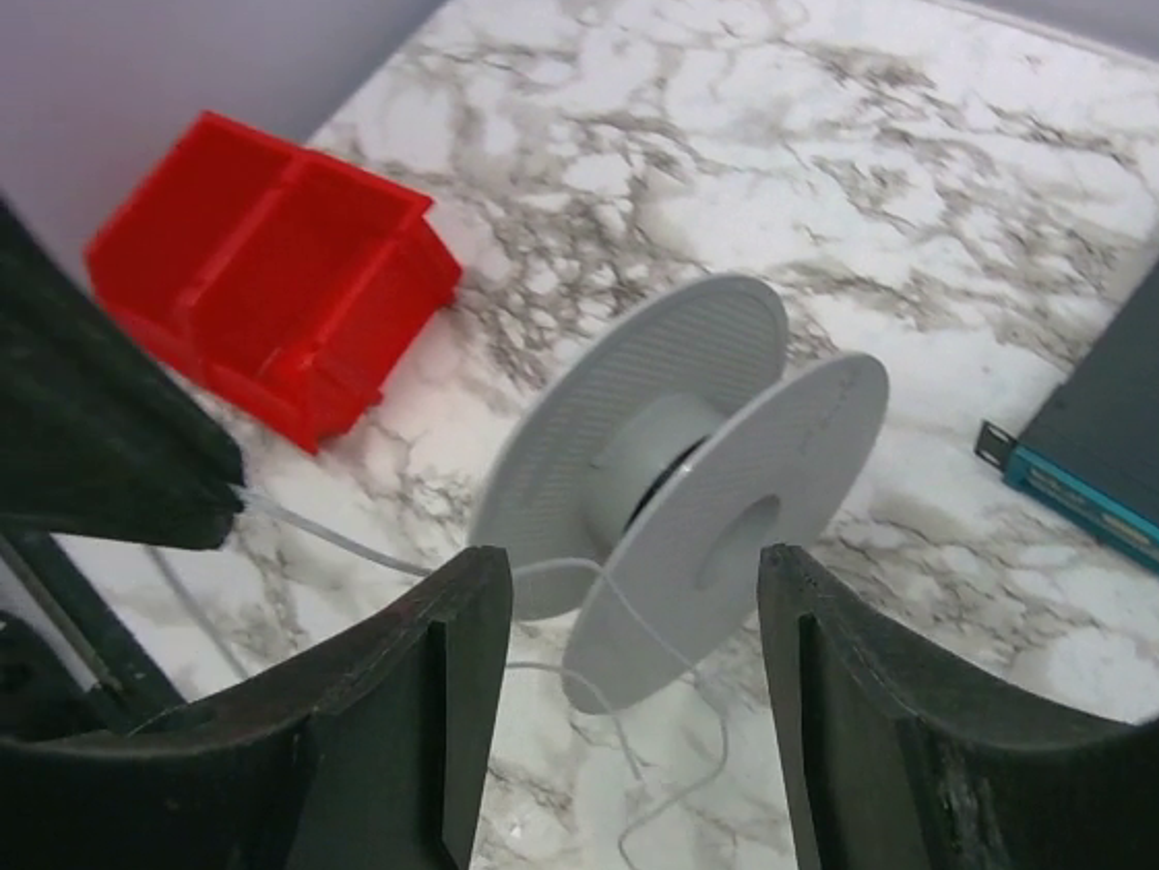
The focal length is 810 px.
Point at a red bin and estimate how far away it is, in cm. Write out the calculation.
Position in the image: (263, 265)
Opposite edges: (194, 378), (345, 166)
Size in the image = sqrt((345 - 194)^2 + (378 - 166)^2) = 260 px
Actual size ≈ 18.0 cm
Distance = focal length * actual size / size in the image = 810 * 18.0 / 260 = 56.1 cm
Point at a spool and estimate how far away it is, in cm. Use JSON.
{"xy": [728, 474], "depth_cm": 29.8}
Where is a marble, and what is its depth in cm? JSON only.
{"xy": [953, 182], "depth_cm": 53.3}
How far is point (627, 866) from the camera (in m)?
0.413
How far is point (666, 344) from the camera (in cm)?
33.5
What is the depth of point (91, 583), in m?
0.561
